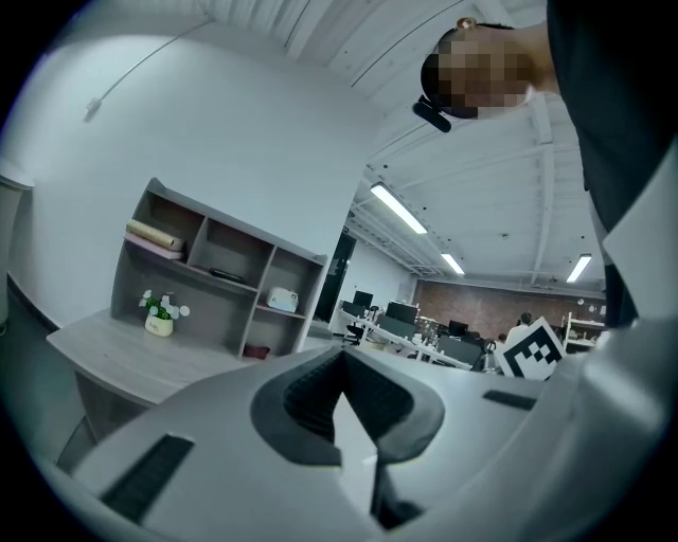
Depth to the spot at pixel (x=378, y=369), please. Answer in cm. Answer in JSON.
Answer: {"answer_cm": 7.8}
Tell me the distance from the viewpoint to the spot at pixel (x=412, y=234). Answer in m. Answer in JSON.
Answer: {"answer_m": 3.166}
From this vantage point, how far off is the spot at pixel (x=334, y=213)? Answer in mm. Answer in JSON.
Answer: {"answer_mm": 910}
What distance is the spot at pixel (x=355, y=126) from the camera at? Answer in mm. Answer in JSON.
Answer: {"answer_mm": 943}
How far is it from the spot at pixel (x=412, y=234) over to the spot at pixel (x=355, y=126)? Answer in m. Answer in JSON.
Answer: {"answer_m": 2.659}
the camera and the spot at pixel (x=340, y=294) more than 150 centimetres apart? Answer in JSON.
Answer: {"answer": true}
